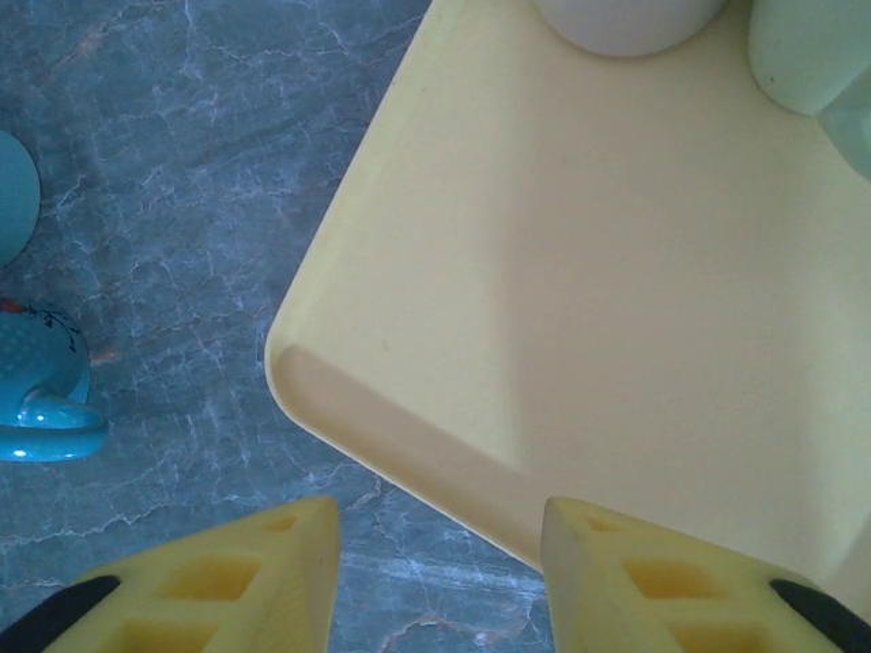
Suppose the pale blue cup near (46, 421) gets bumped rightward in the photo. Does that move it toward the centre?
=> Yes.
Relative to the gripper in the camera image, which side does the pale blue cup occupy, left or right?
=> Left.
